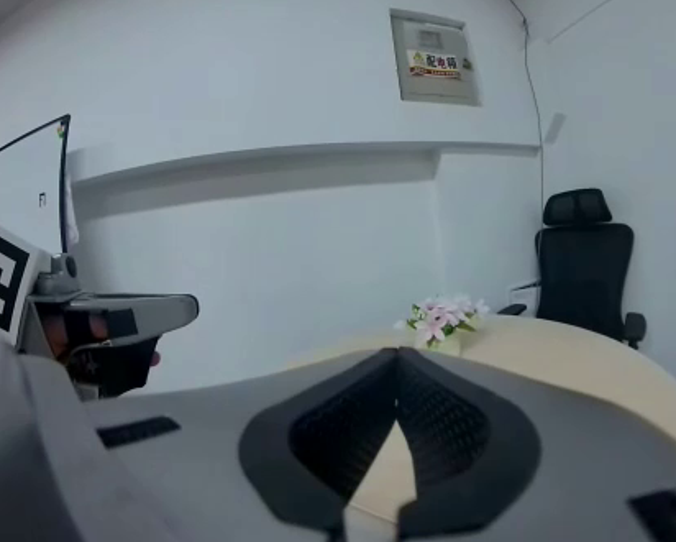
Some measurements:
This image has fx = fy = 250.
### What's the extra depth of the spot at pixel [202, 260] beyond the spot at pixel [264, 82]?
[A] 2.1 inches [B] 8.9 inches [C] 4.3 inches
B

### How far apart, point to point, are the spot at pixel [314, 261] and the spot at pixel [273, 335]?
[A] 30.4 inches [B] 15.1 inches
B

### Measured from the camera, is the spot at pixel [342, 317] farther than the spot at pixel [314, 97]?
[A] Yes [B] No
A

### From the camera, how far is the spot at pixel [361, 145]?
[A] 23.0 inches [B] 14.1 inches [C] 8.6 inches [D] 37.5 inches
D

### What's the length of the vector from the spot at pixel [342, 317] to the spot at pixel [361, 145]?
[A] 14.4 inches [B] 30.5 inches
B

### Looking at this photo, what's the depth of the spot at pixel [314, 261]?
[A] 95.9 inches [B] 43.9 inches
B

### Camera-to-spot at pixel [273, 335] range?
[A] 75.9 inches [B] 45.1 inches
B

### Please estimate how far the spot at pixel [202, 260] lies from the spot at pixel [314, 97].
[A] 32.8 inches [B] 79.3 inches [C] 51.0 inches
A

